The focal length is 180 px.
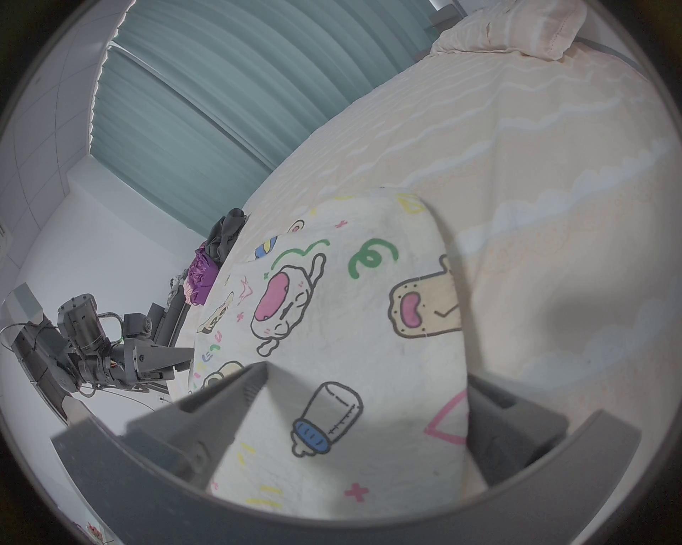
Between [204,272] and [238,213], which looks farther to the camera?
[238,213]

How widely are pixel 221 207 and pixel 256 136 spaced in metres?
0.97

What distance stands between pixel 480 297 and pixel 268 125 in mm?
1707

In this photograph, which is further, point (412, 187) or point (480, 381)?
point (412, 187)

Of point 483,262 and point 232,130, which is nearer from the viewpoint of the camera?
point 483,262

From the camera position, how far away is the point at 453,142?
12.5 cm

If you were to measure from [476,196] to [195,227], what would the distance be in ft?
9.56

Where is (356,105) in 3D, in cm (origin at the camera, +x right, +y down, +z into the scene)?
(7.5, -73.9, 63.8)

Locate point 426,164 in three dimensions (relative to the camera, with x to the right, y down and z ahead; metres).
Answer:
(0.074, -0.093, 0.135)

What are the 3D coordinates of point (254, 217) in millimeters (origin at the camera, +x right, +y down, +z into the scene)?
(-296, -191, 589)

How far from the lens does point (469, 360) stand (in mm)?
69

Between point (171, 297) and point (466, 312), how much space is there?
2.85 meters

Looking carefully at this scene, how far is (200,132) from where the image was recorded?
43.58 inches

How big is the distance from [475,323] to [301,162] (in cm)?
66.0

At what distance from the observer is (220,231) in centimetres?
63.6

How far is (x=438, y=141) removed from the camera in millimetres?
139

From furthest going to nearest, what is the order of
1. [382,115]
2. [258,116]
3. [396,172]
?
[258,116]
[382,115]
[396,172]

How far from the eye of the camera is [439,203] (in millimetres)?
107

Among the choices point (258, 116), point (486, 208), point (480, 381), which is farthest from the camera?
point (258, 116)

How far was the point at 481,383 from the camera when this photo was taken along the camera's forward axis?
62 mm

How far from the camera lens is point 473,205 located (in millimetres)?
89

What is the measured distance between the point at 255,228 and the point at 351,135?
332 millimetres

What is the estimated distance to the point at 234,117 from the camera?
1.06 meters
